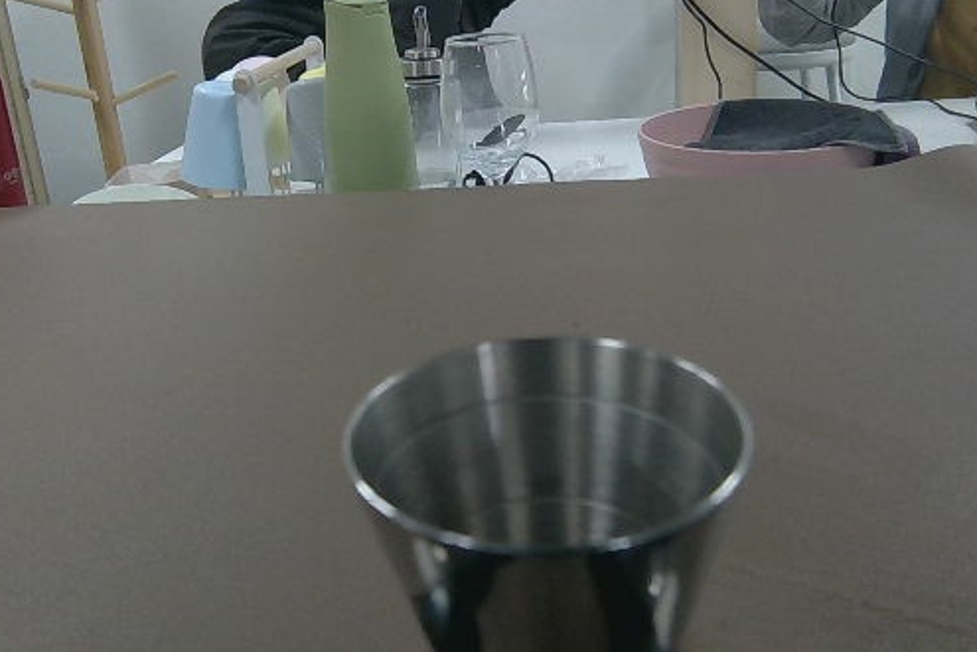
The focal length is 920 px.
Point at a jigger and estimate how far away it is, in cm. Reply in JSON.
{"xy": [543, 481], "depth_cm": 13.1}
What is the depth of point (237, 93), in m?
0.752
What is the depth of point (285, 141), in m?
0.816
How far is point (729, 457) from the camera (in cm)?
10.8
